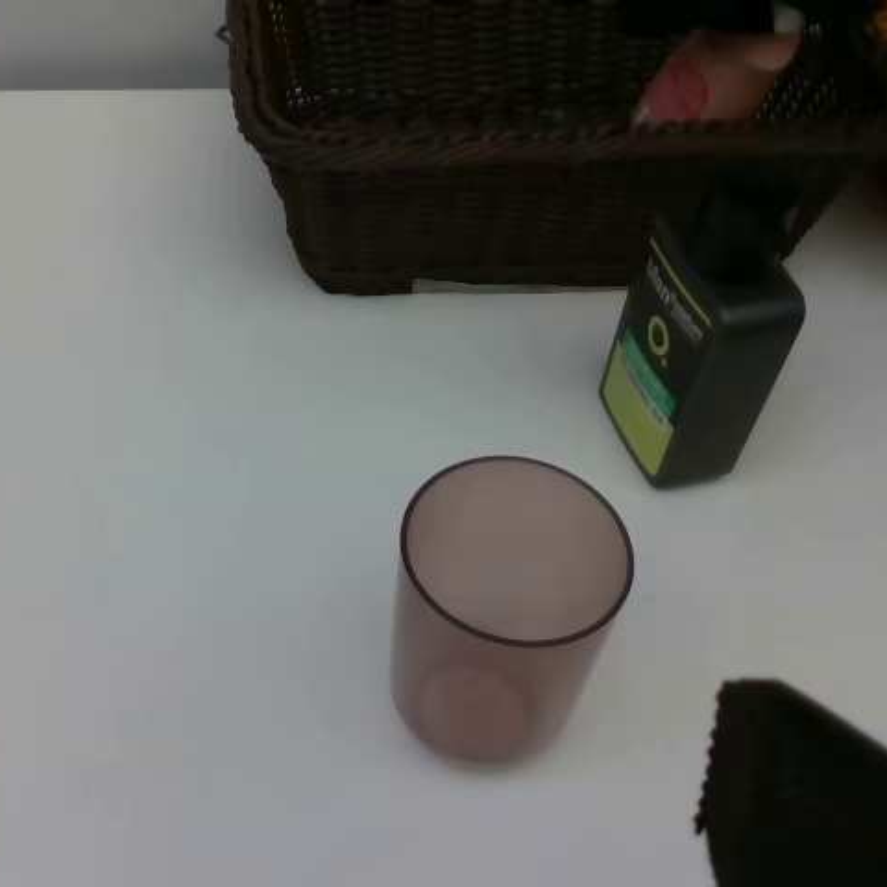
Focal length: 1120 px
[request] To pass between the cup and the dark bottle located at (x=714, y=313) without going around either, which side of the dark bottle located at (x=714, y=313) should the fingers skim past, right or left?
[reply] left
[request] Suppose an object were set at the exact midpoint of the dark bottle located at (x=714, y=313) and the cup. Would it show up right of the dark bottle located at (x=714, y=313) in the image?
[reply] no
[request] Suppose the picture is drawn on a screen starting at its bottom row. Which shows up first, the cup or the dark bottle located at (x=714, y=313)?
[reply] the cup
